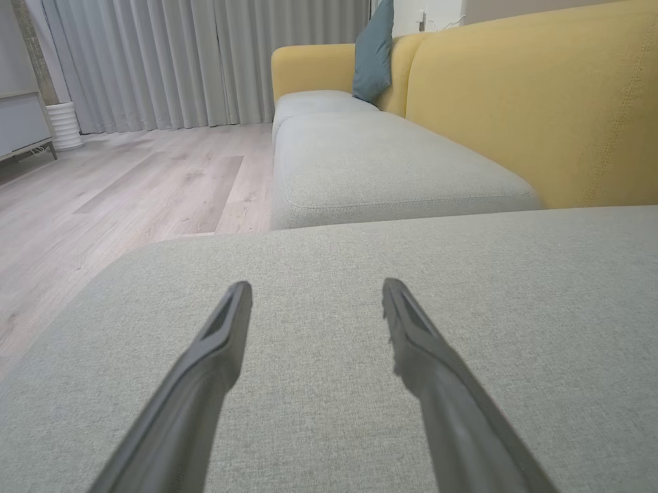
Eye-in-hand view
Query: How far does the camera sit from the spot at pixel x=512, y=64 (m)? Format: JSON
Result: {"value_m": 0.845}
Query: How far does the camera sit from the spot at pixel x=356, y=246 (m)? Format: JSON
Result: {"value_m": 0.418}
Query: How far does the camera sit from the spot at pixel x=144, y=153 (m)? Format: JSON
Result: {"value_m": 2.563}
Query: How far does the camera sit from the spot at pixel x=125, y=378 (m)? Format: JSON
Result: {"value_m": 0.250}
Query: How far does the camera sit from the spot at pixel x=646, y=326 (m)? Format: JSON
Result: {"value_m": 0.274}
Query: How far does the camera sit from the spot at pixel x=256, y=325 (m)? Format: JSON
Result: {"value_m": 0.293}
